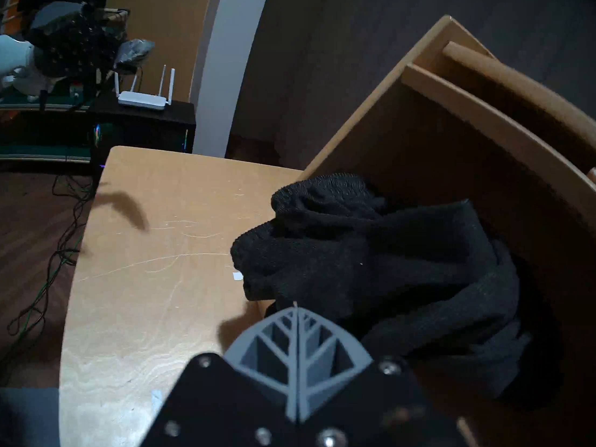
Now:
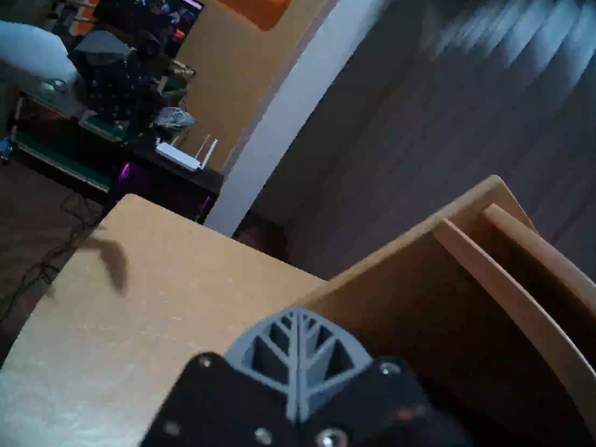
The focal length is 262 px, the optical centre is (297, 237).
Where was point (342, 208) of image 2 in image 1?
[325, 102]
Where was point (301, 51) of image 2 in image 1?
out of view
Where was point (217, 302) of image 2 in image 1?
[232, 215]
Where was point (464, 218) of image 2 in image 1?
[427, 60]
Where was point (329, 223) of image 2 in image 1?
[315, 121]
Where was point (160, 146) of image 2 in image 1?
[121, 96]
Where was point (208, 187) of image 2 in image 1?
[182, 119]
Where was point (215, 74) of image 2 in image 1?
[150, 5]
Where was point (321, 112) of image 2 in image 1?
[273, 4]
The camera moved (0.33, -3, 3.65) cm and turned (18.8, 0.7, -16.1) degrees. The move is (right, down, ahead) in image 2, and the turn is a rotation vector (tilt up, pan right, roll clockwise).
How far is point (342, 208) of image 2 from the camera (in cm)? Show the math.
Same point in image 1: (325, 102)
Lens distortion: small
Without the rotation = (325, 102) rotated by (-18.8, -0.7, 16.1) degrees = (341, 208)
Disparity in x = 341 - 342 = -1 px, too small to triangulate
Estimated depth ≈ 192.7 cm
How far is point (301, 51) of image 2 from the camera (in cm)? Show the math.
Same point in image 1: out of view, so can't triangulate
Estimated depth ≈ 120.6 cm
